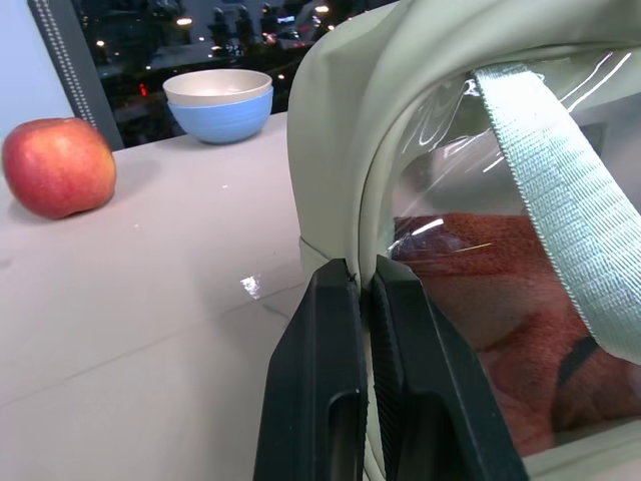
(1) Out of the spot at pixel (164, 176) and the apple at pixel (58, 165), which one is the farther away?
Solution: The more distant is the spot at pixel (164, 176).
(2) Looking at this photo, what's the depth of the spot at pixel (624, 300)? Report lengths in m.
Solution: Roughly 0.082 m.
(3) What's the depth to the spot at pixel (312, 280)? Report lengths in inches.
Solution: Around 3.2 in.
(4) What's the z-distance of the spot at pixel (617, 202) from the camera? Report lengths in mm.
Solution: Its depth is about 85 mm.
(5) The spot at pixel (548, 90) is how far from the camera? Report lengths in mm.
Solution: The depth is 91 mm.
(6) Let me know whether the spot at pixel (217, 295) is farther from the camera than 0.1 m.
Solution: Yes
